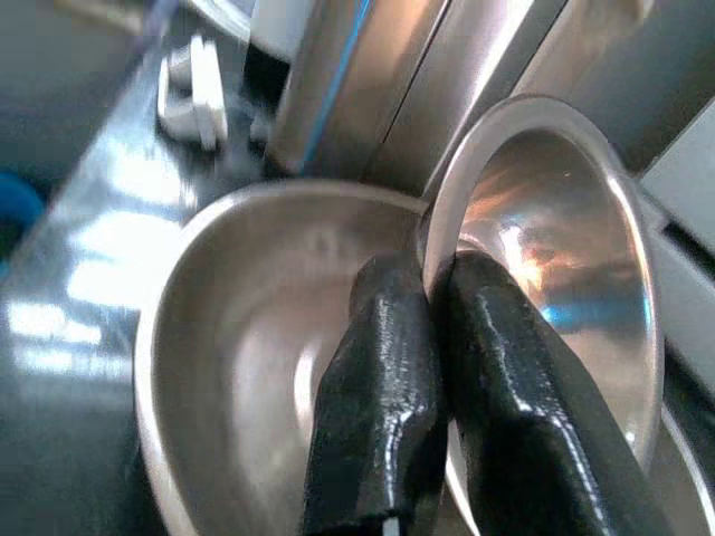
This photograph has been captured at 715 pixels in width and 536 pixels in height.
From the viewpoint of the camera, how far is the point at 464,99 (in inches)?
8.41

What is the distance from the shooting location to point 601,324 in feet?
0.51

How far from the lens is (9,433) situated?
4.40 inches

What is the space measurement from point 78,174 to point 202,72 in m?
0.10

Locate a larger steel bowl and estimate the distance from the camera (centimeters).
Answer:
(246, 335), 15.2 centimeters

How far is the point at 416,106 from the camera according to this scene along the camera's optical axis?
0.698 feet

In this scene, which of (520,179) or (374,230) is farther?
(374,230)

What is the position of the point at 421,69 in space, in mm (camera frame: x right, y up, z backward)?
(30, 87, -202)

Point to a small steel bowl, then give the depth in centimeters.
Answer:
[559,290], 16.2 centimeters

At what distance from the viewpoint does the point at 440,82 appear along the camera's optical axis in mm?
206

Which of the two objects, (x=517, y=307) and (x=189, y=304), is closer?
(x=517, y=307)

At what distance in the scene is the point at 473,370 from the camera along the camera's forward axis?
6.5 cm

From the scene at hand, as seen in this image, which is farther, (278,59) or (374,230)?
(278,59)

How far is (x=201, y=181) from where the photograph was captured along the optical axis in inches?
8.56

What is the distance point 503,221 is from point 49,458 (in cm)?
15.0

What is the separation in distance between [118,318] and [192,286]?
0.117 ft

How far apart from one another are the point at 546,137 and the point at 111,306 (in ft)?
0.48

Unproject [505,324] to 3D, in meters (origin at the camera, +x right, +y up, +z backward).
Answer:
(0.022, -0.009, -0.066)

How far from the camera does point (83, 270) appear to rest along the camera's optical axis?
154mm
